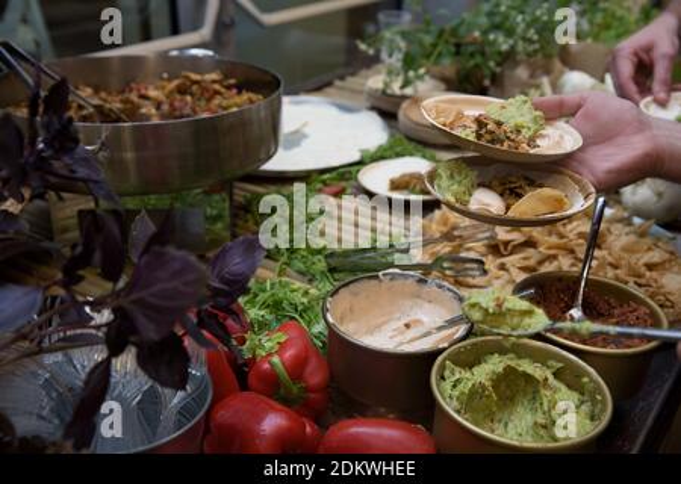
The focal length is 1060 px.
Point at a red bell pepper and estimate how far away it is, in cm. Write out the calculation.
Position in the image: (258, 427)
Edge pixels: (209, 422), (320, 433)
Apparent size = sqrt((320 - 209)^2 + (433 - 422)^2) = 112 px
Actual size: about 9.1 cm
Distance = focal length * actual size / apparent size = 1060 * 9.1 / 112 = 86.1 cm
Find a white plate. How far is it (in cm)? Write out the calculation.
Position in the image: (323, 135)
Edge pixels: (261, 168), (383, 121)
Apparent size = sqrt((383 - 261)^2 + (168 - 121)^2) = 131 px
Actual size: about 18.8 cm
Distance = focal length * actual size / apparent size = 1060 * 18.8 / 131 = 152.1 cm
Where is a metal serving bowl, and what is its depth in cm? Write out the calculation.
Position in the image: (489, 442)
Edge pixels: (436, 403), (607, 390)
Apparent size = sqrt((607 - 436)^2 + (403 - 390)^2) = 171 px
Actual size: about 13.8 cm
Distance = focal length * actual size / apparent size = 1060 * 13.8 / 171 = 85.5 cm
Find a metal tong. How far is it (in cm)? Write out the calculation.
Position in the image: (389, 263)
Edge pixels: (327, 260), (485, 268)
Apparent size = sqrt((485 - 327)^2 + (268 - 260)^2) = 158 px
Actual size: about 16.9 cm
Distance = focal length * actual size / apparent size = 1060 * 16.9 / 158 = 113.4 cm
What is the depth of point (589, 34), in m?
1.841
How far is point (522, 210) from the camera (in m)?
0.996
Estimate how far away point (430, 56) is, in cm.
167.1
